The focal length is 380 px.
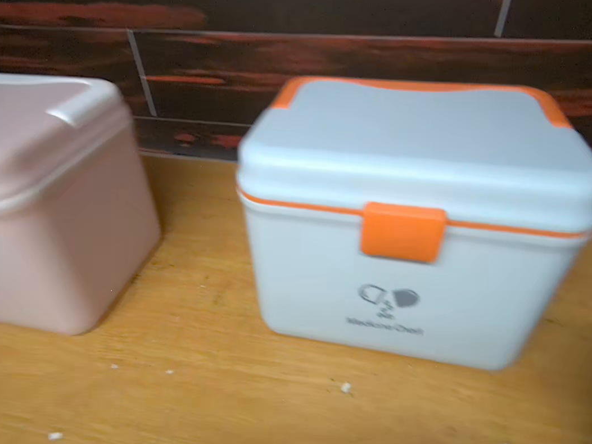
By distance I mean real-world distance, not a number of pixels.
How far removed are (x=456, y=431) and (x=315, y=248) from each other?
15.3 centimetres

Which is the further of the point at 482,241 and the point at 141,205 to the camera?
the point at 141,205

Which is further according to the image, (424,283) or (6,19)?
(6,19)

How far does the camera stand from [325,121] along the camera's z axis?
26.3cm

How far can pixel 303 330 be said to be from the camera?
30.4 centimetres

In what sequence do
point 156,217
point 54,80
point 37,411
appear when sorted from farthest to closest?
point 156,217 > point 54,80 > point 37,411

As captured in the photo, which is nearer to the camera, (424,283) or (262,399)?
(424,283)

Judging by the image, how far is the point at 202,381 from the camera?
28.2cm

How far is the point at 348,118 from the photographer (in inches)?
10.47

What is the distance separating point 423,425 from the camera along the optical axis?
0.250 meters

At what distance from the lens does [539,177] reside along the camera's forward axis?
20.6 centimetres

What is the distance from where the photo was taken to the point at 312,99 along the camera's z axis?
0.296 meters

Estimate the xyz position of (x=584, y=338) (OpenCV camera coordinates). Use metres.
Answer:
(0.239, 0.091, 0.303)

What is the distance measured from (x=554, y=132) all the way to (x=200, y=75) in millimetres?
436

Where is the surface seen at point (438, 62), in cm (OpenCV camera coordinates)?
(16.7, -17.1, 46.2)

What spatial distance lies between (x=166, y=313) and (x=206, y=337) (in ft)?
0.162

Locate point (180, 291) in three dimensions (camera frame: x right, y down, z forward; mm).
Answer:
(-112, 64, 360)

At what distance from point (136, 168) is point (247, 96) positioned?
0.727 ft

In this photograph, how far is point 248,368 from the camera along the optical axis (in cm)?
28.9

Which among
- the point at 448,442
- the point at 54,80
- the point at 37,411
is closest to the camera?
the point at 448,442

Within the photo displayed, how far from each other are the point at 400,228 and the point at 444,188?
3.1 centimetres

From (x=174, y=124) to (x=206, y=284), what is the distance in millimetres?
309

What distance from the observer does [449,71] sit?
466 mm
